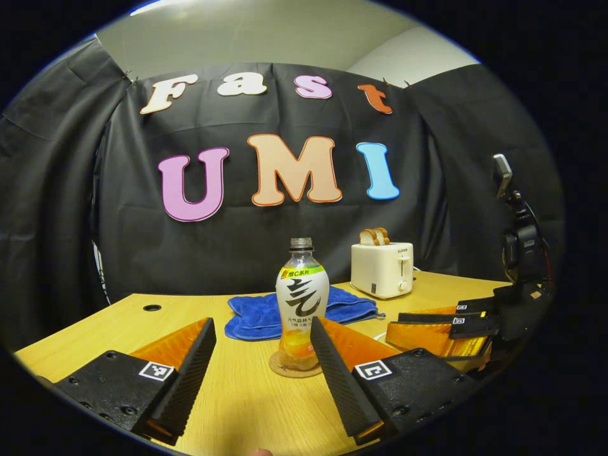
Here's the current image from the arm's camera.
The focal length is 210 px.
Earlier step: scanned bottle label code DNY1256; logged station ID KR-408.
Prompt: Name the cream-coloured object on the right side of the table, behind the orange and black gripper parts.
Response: A toaster

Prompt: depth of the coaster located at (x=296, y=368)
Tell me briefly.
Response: It's roughly 20.7 cm from the lens.

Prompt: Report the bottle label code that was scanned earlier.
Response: DNY1256

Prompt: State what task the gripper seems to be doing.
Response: Grasping or placing a bottle

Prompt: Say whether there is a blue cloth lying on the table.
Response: Yes

